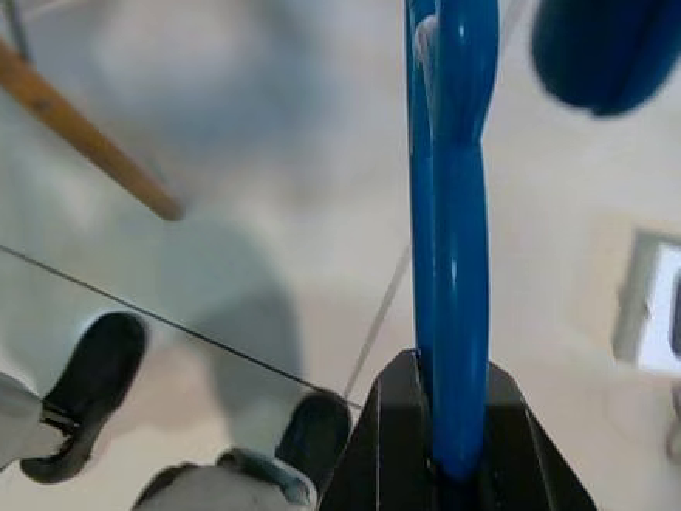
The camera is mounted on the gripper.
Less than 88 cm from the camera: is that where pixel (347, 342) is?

yes

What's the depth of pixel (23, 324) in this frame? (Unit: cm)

66.8 cm

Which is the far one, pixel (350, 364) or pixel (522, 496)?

pixel (350, 364)

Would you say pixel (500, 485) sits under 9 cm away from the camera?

yes

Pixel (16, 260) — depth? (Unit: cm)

67.2 cm

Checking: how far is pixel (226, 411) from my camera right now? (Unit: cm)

65.1 cm

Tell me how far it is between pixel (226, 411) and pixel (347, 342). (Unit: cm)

14.2 cm

